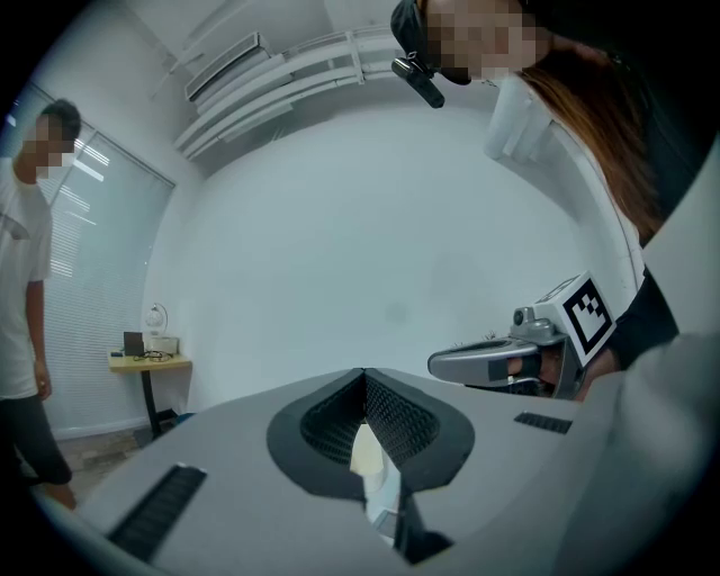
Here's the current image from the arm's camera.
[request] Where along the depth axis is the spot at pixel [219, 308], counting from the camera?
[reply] roughly 90.2 cm
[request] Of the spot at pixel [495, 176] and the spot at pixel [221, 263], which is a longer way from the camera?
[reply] the spot at pixel [221, 263]
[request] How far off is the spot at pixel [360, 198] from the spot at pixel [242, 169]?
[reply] roughly 132.7 cm
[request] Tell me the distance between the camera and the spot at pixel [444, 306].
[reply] roughly 64.2 cm
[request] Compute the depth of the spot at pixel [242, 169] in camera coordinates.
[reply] roughly 120.1 cm
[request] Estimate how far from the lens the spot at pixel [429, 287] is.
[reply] roughly 67.1 cm
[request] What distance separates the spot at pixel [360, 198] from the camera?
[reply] roughly 83.1 cm
